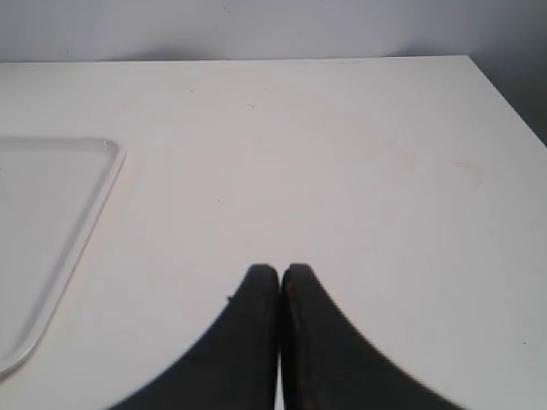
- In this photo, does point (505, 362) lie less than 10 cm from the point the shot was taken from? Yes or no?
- no
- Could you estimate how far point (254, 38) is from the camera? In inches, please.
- about 27 in
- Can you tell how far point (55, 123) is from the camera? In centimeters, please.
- about 56 cm
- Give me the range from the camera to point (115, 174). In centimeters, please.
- about 48 cm
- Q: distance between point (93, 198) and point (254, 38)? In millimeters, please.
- about 337 mm
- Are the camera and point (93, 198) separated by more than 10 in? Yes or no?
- yes
